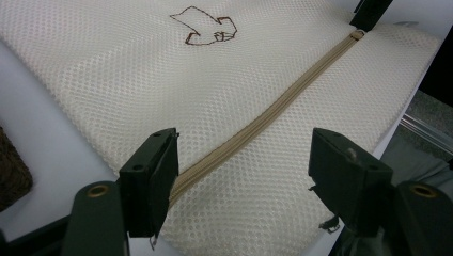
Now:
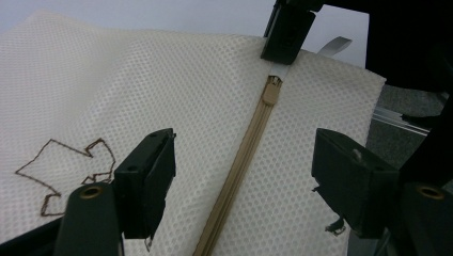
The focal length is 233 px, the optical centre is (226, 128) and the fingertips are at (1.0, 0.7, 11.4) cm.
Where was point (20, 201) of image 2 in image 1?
[174, 30]
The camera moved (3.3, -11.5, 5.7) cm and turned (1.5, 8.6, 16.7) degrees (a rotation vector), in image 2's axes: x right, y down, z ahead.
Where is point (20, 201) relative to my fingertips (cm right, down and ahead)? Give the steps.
Match in image 1: (174, 30)
Lens distortion: small
With the camera's turn undone = (174, 30) rotated by (-1.5, -8.6, -16.7) degrees = (110, 57)
Disparity in y = 57 - 201 = -144 px
Pixels from centre = 57 - 128 = -71 px
Depth = (focal length · move down - pixels from centre · move ahead) / disparity = (233 · (-11.5) - (-71) · 5.7) / (-144) = (-2679.5 - (-404.7)) / (-144) = -2274.8 / (-144) = 15.8 cm
Right of the camera = (x - centre x) · depth / focal length = (20 - 226) · 15.8 / 233 = -14.0 cm
Down from the camera = (y - centre y) · depth / focal length = (201 - 128) · 15.8 / 233 = 5.0 cm
Offset = (right, down, depth) - fingertips = (-14.0, 5.0, 15.8) - (1.0, 0.7, 11.4) = (-15.0, 4.3, 4.4) cm
Is that point where the fingertips would close? no
